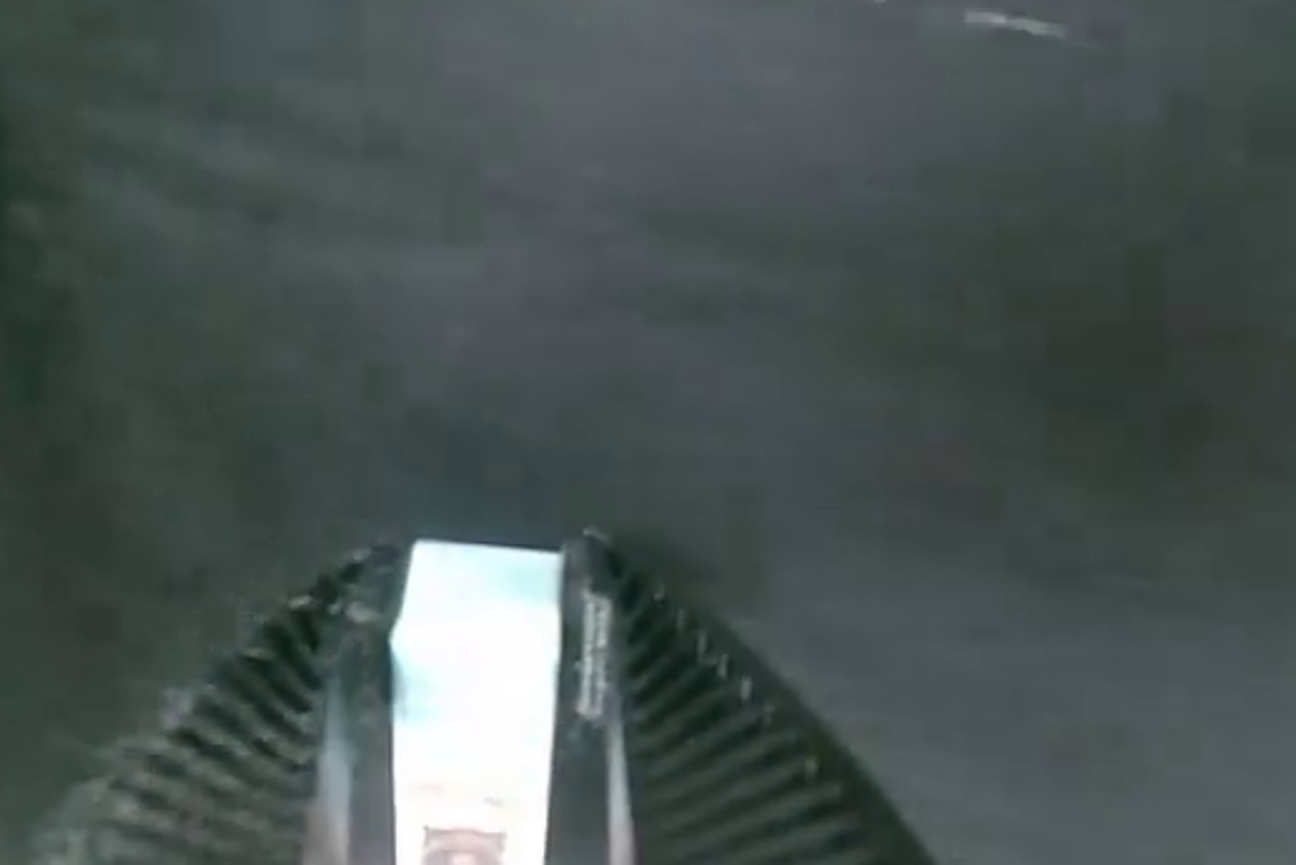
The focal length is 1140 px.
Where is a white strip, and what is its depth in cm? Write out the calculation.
Position in the image: (477, 625)
Endpoints: (395, 770), (550, 782)
Span in the image = sqrt((550 - 395)^2 + (782 - 770)^2) = 155 px
Physical span ≈ 1.8 cm
Depth = focal length * physical span / span in the image = 1140 * 1.8 / 155 = 13.2 cm
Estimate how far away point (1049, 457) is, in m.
0.12
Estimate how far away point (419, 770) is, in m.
0.13
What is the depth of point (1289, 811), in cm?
14.7
